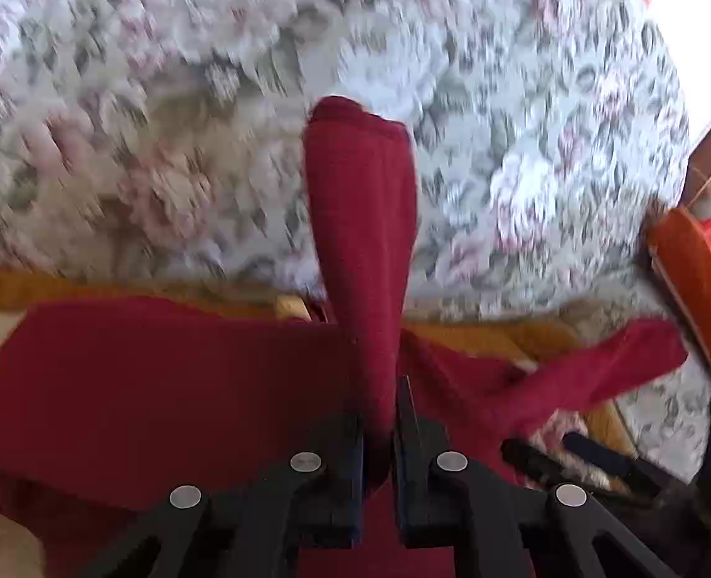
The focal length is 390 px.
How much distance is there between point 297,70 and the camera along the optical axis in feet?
0.914

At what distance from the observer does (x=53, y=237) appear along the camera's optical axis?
9.76 inches

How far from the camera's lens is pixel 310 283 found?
0.362m

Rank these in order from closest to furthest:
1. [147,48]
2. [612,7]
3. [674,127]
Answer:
[147,48], [612,7], [674,127]

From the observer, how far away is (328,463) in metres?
0.077

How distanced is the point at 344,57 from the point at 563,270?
390 mm

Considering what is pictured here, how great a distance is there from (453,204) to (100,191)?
32.9 centimetres

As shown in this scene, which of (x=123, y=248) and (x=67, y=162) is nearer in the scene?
(x=67, y=162)

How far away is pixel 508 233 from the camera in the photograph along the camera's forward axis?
425mm

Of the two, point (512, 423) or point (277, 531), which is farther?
point (512, 423)

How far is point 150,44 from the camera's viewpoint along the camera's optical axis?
0.736 ft

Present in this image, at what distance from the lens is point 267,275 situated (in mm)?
342

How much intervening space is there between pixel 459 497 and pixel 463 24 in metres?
0.389

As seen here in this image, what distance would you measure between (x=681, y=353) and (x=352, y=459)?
1.950 feet

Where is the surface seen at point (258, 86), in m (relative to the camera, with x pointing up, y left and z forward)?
(0.160, 0.078, 0.271)

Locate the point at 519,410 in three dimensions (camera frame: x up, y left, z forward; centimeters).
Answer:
(-11.6, -15.7, 33.5)

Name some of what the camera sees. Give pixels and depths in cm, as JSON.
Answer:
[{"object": "grey floral bedspread", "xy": [189, 74], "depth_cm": 24.6}]

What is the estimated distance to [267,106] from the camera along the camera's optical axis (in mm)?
279
